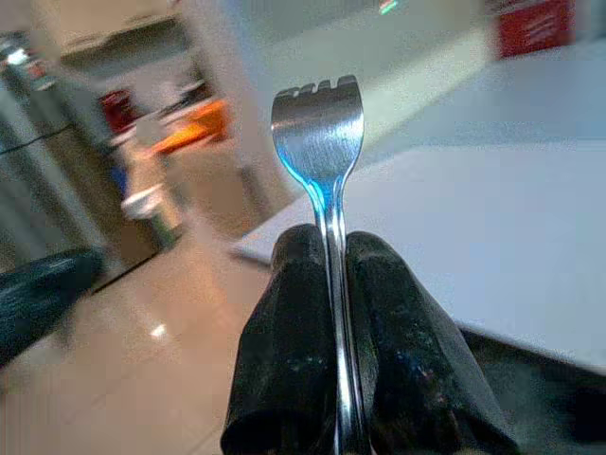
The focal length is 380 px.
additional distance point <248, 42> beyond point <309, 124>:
31 cm
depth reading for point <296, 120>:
12 cm
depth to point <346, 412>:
7 cm
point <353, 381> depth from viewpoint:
7 cm
